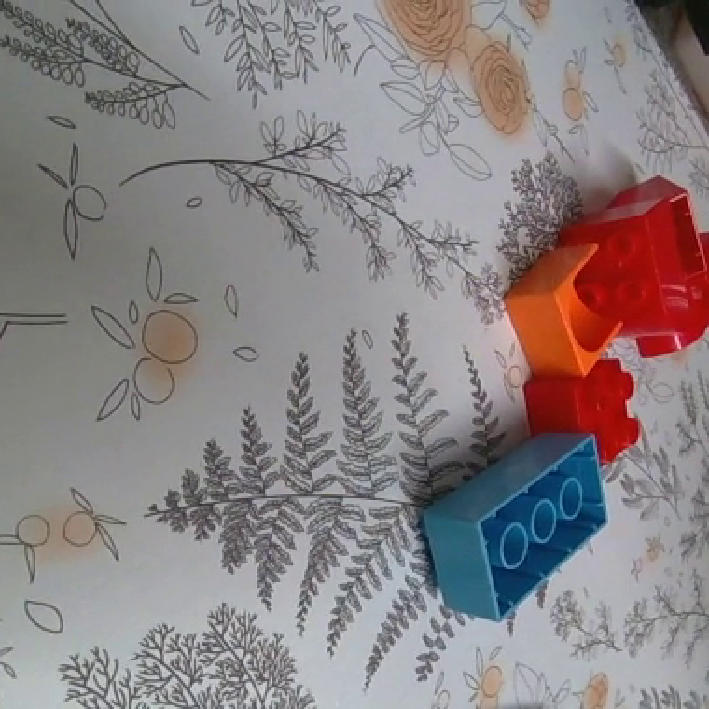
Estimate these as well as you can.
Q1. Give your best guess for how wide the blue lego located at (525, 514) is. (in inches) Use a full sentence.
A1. From the image, the width of the blue lego located at (525, 514) is estimated at 1.4 inches.

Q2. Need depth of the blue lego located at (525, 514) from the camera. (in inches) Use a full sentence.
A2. Relative to the camera, the blue lego located at (525, 514) sits at a depth of 8.2 inches.

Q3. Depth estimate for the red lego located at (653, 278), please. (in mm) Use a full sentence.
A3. In camera coordinates, the red lego located at (653, 278) has a depth of 236 millimetres.

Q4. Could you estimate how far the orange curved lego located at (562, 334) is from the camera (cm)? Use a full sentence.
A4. The camera is separated from the orange curved lego located at (562, 334) by 22.5 centimetres.

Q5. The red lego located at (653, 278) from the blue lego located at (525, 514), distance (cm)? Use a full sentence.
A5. Between the red lego located at (653, 278) and the blue lego located at (525, 514), the distance is 9.4 centimetres.

